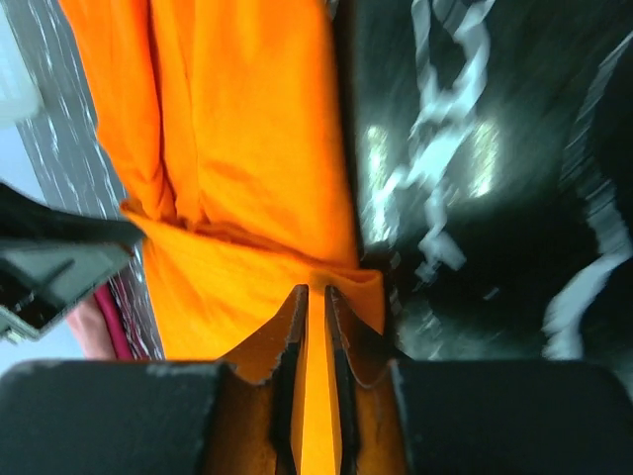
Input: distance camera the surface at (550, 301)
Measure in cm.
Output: ~9.7 centimeters.
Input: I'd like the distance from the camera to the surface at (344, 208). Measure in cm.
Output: ~13.4 centimeters.
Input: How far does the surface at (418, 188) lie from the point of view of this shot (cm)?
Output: ~11.3 centimeters.
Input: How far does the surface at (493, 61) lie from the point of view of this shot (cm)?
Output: ~8.7 centimeters.
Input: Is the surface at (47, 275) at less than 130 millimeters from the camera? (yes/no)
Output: No.
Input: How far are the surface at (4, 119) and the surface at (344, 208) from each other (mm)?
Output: ~435 millimeters.
